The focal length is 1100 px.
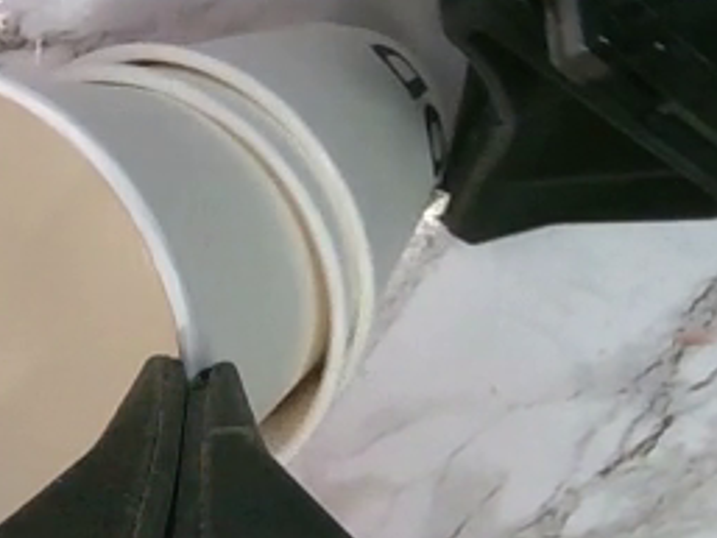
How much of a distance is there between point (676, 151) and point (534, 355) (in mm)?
141

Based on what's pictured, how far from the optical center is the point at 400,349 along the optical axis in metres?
0.357

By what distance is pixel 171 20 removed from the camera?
317mm

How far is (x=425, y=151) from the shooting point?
27.6cm

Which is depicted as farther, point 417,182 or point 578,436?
point 578,436

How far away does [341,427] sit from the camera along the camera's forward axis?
365 mm

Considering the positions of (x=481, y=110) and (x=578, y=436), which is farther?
(x=578, y=436)

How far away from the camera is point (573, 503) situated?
1.246 ft

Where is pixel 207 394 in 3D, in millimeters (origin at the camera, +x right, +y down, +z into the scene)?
(-17, 14, 125)

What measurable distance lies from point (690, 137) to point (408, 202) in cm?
5.9

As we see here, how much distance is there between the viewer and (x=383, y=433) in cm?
36.7

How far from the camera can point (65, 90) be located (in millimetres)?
154

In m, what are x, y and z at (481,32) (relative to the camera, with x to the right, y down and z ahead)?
(0.022, -0.044, 0.206)

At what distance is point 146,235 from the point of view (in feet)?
0.469

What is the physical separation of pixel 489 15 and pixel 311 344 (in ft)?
0.219

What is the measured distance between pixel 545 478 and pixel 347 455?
0.067 metres

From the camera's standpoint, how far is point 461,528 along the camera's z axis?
0.381 m

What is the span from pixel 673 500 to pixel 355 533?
10.7cm

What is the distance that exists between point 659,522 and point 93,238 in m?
0.255

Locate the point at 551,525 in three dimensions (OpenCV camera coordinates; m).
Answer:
(0.064, 0.087, 0.382)
